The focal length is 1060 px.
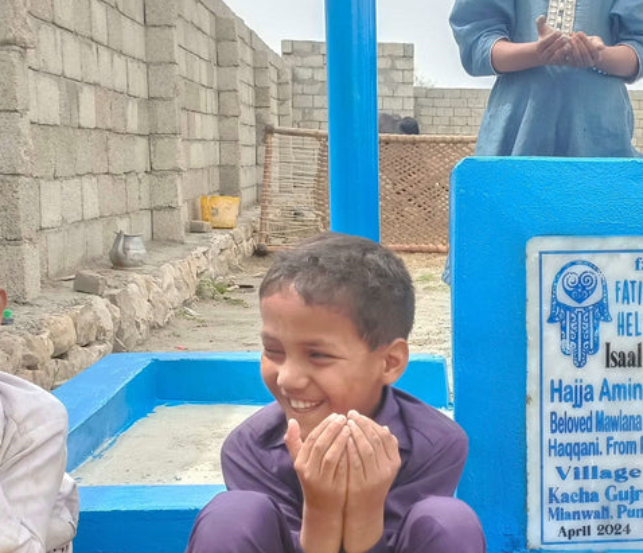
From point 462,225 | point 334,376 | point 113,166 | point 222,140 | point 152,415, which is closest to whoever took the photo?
point 334,376

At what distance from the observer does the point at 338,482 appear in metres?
1.47

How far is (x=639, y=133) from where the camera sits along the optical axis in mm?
19910

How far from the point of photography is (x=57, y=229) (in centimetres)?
607

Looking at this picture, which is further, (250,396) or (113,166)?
(113,166)

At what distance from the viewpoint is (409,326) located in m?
1.81

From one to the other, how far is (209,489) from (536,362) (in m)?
0.79

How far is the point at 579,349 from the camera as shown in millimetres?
2265

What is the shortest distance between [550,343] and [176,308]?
519 centimetres

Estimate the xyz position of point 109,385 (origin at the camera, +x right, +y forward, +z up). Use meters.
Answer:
(-0.66, 3.44, -0.34)

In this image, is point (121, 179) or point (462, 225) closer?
point (462, 225)

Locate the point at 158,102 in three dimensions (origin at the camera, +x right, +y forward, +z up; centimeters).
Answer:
(-120, 823, 129)

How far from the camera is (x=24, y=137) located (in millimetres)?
5032

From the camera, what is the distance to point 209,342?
20.7 ft

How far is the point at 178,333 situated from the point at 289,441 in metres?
5.16

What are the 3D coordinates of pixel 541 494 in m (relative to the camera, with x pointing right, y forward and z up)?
(0.48, 2.29, -0.48)

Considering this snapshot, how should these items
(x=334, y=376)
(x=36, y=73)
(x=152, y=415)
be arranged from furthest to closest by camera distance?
(x=36, y=73) > (x=152, y=415) > (x=334, y=376)

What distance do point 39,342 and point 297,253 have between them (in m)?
2.81

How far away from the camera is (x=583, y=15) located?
8.68 ft

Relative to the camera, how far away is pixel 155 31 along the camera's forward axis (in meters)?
8.19

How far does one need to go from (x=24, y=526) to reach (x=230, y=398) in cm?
228

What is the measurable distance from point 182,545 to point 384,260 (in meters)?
0.93
